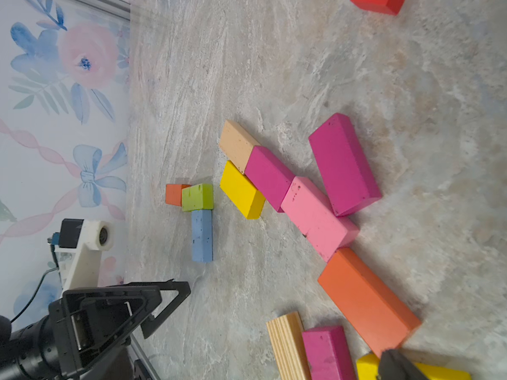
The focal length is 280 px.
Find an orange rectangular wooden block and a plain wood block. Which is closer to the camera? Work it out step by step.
Orange rectangular wooden block: at (385, 322), depth ~ 16.5 cm
Plain wood block: at (284, 327), depth ~ 23.2 cm
Depths: 16.5 < 23.2
Closer: orange rectangular wooden block
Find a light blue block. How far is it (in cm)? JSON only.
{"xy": [203, 215], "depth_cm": 34.7}
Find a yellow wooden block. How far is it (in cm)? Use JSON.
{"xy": [236, 186], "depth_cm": 29.1}
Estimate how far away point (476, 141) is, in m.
0.146
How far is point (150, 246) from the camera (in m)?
0.537
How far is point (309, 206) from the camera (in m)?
0.212
